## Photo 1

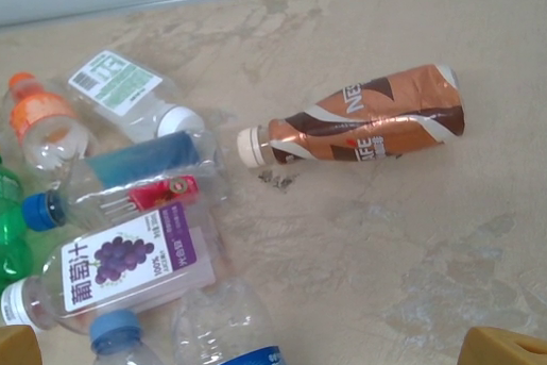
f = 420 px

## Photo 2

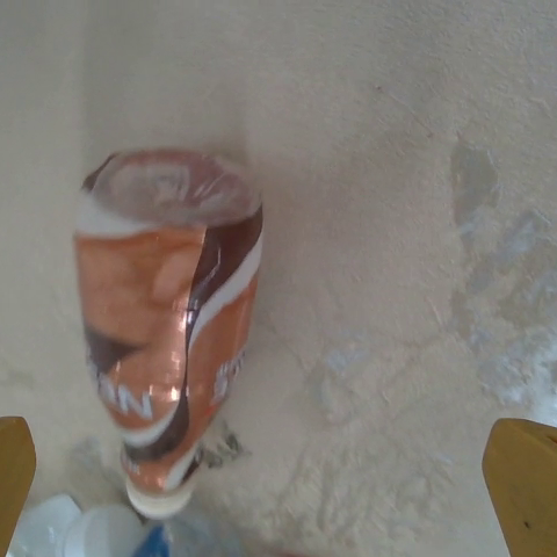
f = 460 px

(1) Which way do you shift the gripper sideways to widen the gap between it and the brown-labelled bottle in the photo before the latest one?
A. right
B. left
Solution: B
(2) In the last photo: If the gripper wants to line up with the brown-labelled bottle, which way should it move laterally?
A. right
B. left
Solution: B
